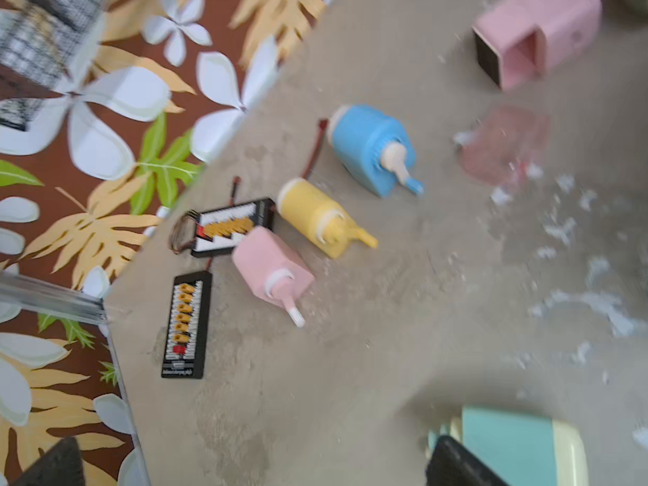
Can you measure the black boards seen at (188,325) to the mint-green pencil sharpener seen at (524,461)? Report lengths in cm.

The distance is about 39.5 centimeters.

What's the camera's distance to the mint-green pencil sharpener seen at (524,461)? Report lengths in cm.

23.8 centimeters or so.

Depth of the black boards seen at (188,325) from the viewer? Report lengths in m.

It's about 0.477 meters away.

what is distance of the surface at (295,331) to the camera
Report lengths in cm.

Around 42.2 centimeters.

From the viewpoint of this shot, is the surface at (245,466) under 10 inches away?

nope

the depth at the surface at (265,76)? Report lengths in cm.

The camera is 63.0 centimeters from the surface at (265,76).

